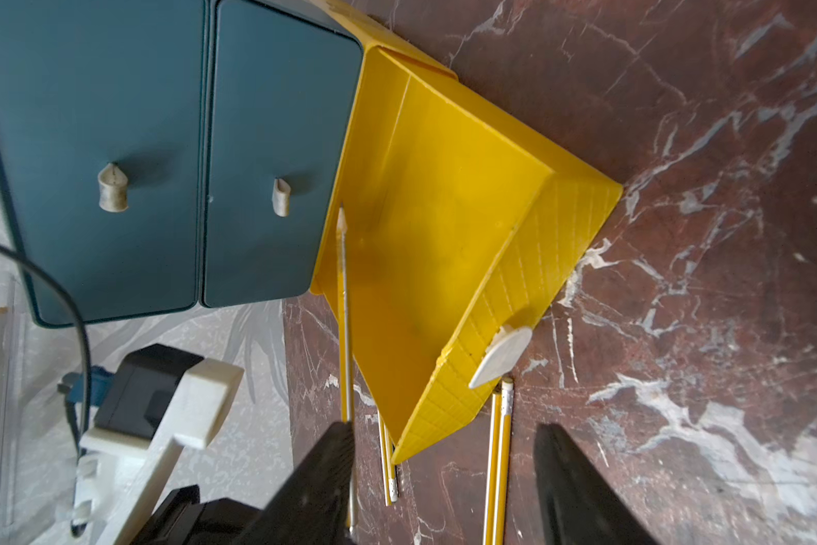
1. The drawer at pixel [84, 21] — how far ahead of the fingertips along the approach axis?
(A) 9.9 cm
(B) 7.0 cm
(A)
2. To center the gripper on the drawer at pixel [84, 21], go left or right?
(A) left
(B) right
(A)
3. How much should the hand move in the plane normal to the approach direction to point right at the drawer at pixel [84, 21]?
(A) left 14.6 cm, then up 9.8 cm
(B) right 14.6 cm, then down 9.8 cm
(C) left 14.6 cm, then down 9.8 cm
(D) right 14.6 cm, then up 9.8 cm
(A)
